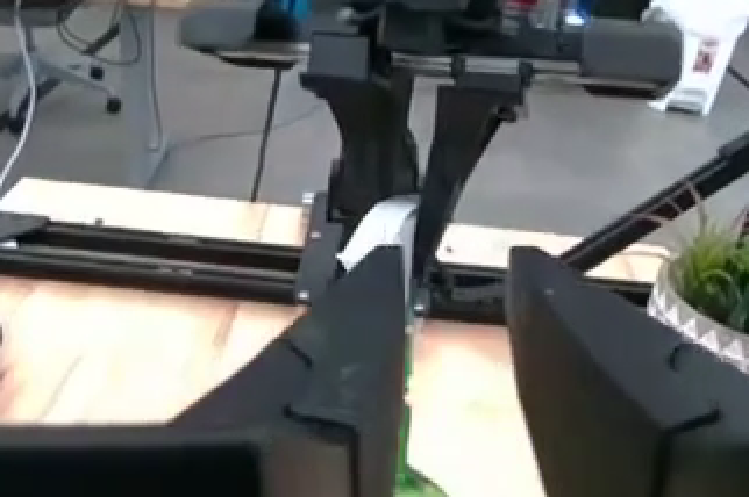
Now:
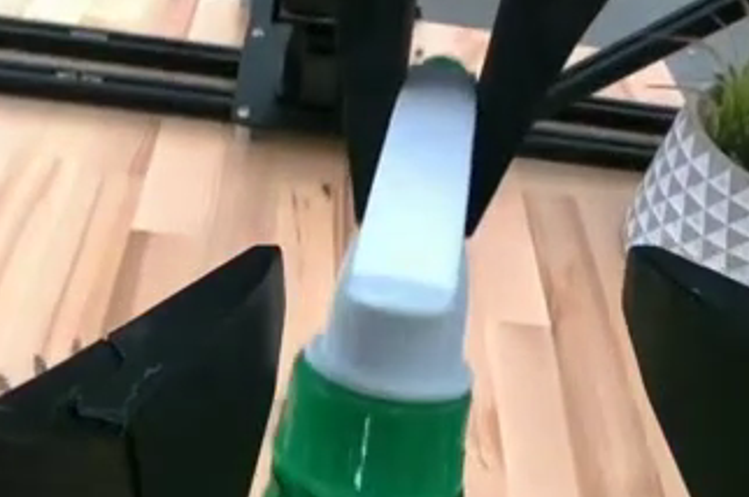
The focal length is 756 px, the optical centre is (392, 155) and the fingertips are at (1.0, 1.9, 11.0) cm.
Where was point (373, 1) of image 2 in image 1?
[389, 191]
